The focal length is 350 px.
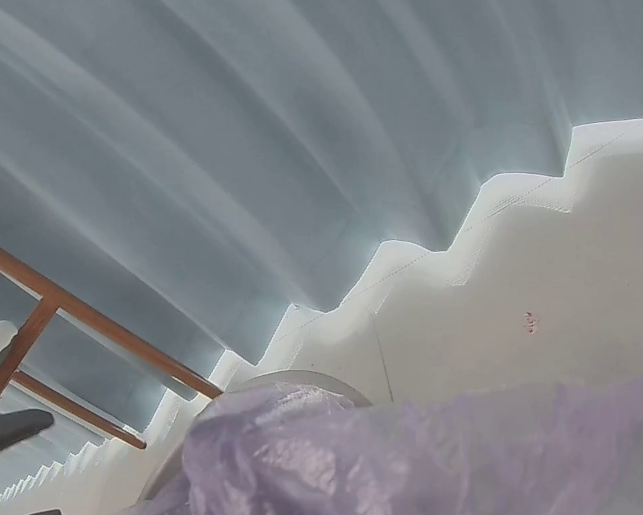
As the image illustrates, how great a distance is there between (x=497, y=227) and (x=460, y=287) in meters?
0.12

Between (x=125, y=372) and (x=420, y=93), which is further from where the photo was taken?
(x=125, y=372)

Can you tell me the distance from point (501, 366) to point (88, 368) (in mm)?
776

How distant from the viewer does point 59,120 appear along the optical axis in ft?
1.36

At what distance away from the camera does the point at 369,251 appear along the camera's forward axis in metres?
0.61

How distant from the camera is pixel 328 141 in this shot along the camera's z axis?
0.50 m

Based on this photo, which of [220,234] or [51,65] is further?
[220,234]

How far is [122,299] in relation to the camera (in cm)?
57.5

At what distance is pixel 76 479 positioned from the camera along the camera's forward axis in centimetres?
73.2

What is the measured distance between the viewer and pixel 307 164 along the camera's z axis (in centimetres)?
52.8

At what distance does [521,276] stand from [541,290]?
0.04 m

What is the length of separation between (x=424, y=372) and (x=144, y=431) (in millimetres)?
688

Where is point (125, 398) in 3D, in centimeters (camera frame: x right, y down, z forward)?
(-45.7, 32.4, 68.1)

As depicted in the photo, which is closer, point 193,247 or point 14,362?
point 14,362

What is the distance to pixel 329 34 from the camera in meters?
0.42

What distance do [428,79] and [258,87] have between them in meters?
0.23

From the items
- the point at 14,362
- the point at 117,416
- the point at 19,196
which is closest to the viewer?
the point at 14,362

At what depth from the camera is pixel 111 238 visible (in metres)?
0.46

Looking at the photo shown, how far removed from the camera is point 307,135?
50.5 centimetres

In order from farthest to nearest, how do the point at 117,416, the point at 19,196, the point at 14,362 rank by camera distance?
the point at 117,416 > the point at 19,196 > the point at 14,362

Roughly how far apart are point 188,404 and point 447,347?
560mm

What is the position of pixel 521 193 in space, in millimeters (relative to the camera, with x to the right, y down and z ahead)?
(328, -114, 563)

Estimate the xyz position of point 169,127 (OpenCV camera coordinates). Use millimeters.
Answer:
(-180, -171, 407)
